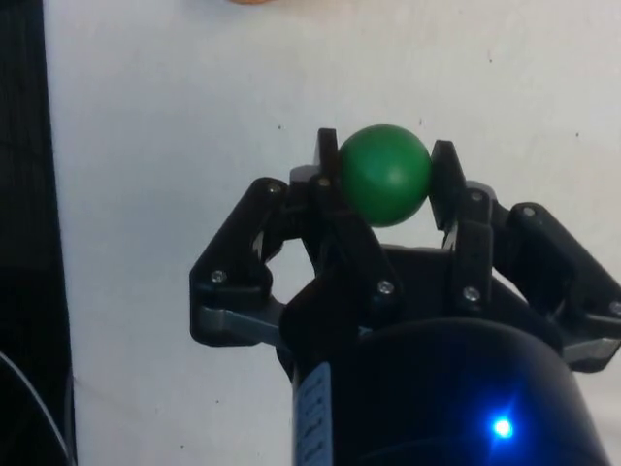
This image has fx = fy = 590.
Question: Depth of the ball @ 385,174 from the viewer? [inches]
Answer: ~8.1 in

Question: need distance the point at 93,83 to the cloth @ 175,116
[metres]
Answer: ~0.067 m

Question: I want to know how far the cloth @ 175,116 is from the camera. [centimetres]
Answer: ~48.7 cm

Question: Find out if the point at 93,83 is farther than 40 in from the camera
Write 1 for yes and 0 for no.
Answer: 0

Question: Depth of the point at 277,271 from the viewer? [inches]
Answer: ~22.0 in

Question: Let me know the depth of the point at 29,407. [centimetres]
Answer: ~67.8 cm

